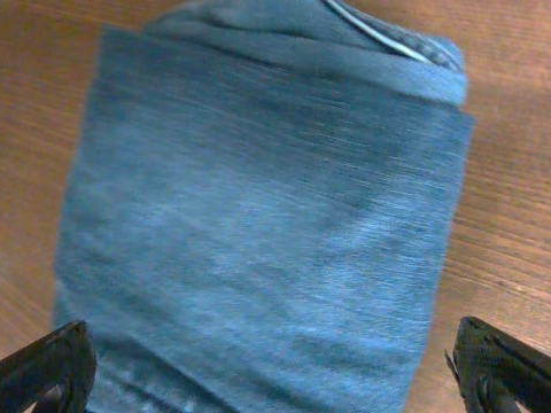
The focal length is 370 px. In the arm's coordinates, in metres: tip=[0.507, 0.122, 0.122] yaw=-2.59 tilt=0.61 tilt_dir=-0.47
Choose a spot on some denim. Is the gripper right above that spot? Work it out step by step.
Denim: pixel (305, 246)
Where the gripper would land: (335, 290)
Offset right in the image: about -0.013 m
Offset up in the image: about 0.020 m
Image right, in the arm's axes = (cos(yaw), sin(yaw)) = (cos(-2.59), sin(-2.59)) = (-0.852, -0.524)
Image up, in the arm's axes = (-sin(yaw), cos(yaw)) = (0.524, -0.852)
Move = offset right * image right + offset up * image up = -0.013 * (-0.852, -0.524) + 0.020 * (0.524, -0.852) = (0.022, -0.010) m
Target = tip + move = (0.507, 0.122) + (0.022, -0.010) = (0.529, 0.112) m
Length of the move = sqrt(0.022^2 + (-0.010)^2) = 0.024 m
Lined up (within 0.02 m)? 0.024 >= 0.02, so no
